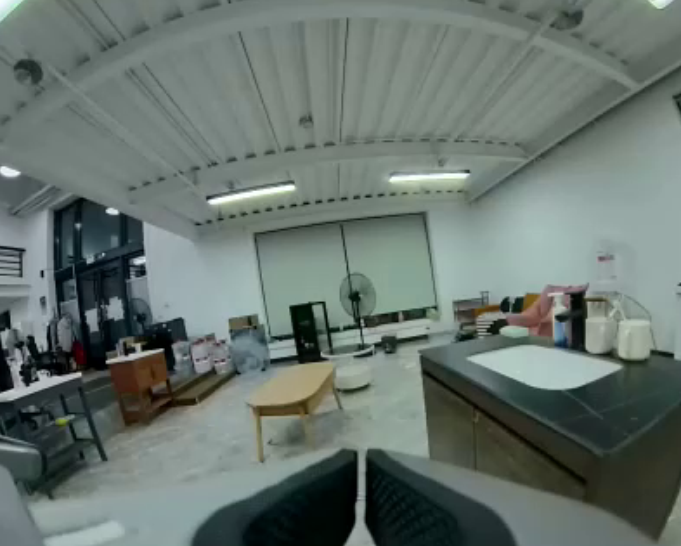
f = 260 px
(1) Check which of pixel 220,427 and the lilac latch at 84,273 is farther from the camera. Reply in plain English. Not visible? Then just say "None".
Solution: None
